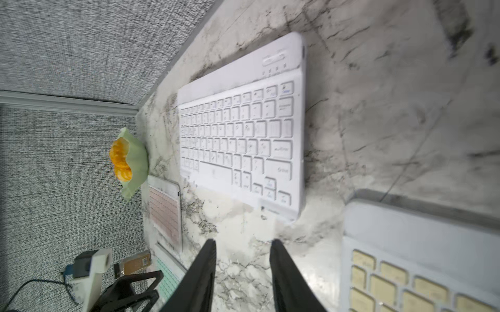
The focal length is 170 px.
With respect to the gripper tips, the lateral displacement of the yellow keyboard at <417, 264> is 11.0 centimetres right.
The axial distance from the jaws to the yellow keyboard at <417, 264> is 0.8 centimetres.
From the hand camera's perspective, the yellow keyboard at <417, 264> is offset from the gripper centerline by 2.2 centimetres down.
